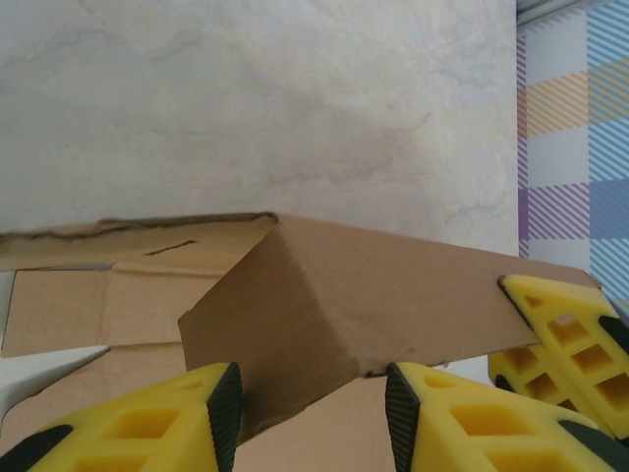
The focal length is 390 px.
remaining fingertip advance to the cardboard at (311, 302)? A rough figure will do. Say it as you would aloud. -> One centimetre
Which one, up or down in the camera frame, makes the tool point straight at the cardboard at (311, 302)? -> Up
